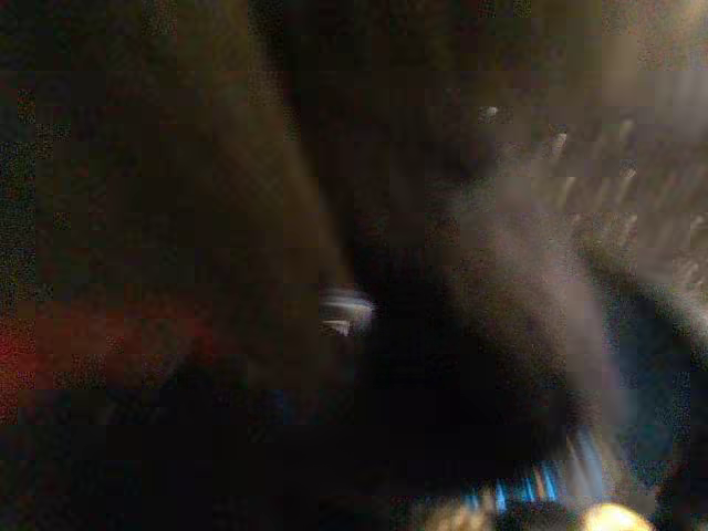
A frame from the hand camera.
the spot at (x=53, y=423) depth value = 2.6 inches
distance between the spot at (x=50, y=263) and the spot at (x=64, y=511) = 1.4 inches
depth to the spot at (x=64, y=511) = 2.5 inches
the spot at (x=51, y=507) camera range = 2.5 inches
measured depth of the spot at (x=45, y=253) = 2.4 inches
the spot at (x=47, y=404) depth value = 2.6 inches
